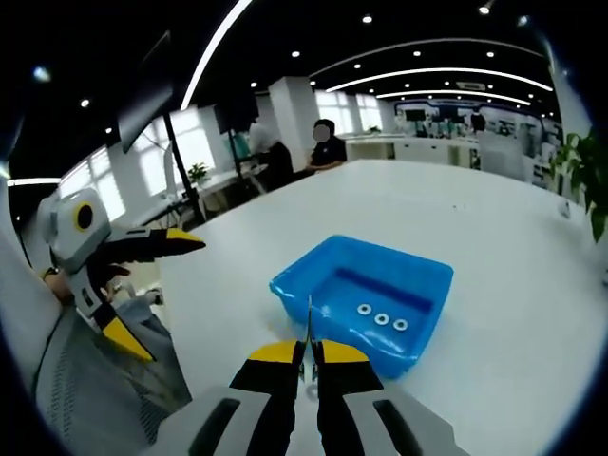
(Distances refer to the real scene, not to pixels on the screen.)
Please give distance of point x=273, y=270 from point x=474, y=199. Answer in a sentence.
From point x=273, y=270 to point x=474, y=199 it is 55.6 cm.
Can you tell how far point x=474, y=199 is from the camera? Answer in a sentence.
Seen from the camera, point x=474, y=199 lies at a depth of 40.6 cm.
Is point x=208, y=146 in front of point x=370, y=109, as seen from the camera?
Yes
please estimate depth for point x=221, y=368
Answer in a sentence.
From the viewpoint of this photo, point x=221, y=368 is 18.3 cm away.
